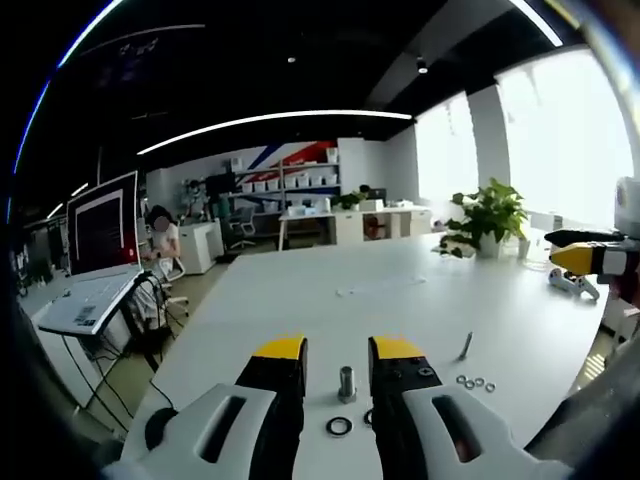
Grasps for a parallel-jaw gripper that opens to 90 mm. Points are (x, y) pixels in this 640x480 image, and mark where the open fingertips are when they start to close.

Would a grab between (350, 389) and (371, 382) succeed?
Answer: No

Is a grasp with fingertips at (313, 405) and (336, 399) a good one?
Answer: No

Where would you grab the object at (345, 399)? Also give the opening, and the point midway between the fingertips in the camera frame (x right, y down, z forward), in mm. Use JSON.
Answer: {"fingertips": [[334, 390], [360, 378]], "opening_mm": 41, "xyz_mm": [18, 194, 246]}

